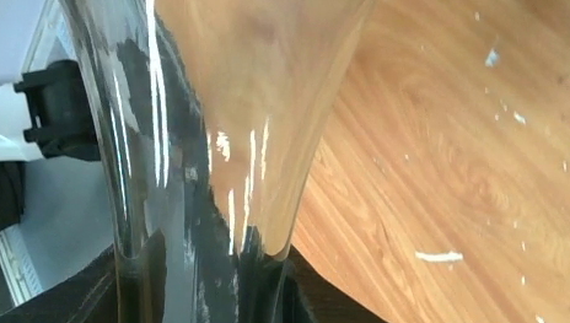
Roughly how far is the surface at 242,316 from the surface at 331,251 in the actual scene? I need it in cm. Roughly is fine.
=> Roughly 34 centimeters.
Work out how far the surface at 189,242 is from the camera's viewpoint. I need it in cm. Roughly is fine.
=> 10 centimeters or so.
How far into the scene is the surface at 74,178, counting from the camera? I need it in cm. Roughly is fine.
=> 72 centimeters or so.
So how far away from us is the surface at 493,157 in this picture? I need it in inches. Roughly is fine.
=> It's roughly 14 inches from the lens.
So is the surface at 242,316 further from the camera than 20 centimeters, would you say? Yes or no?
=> No.
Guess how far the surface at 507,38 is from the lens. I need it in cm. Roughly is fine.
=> About 34 centimeters from the camera.
